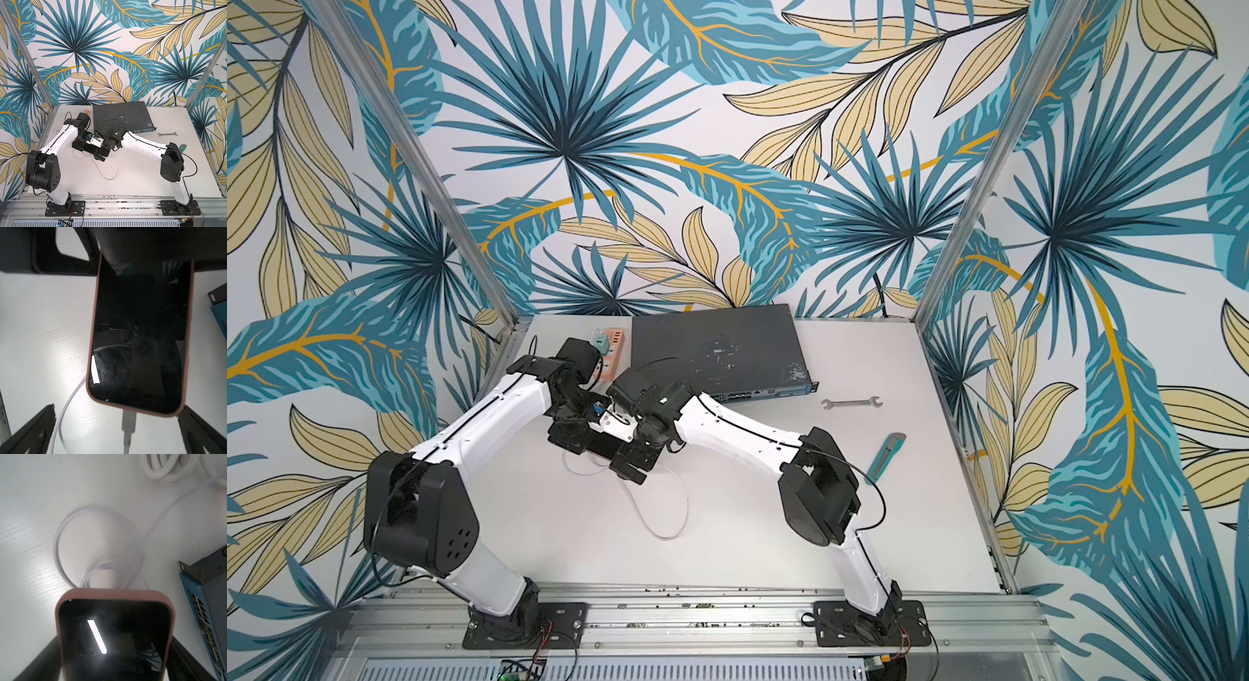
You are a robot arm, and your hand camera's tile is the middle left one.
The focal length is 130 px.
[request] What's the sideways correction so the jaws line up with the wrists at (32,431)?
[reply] 0.048 m left
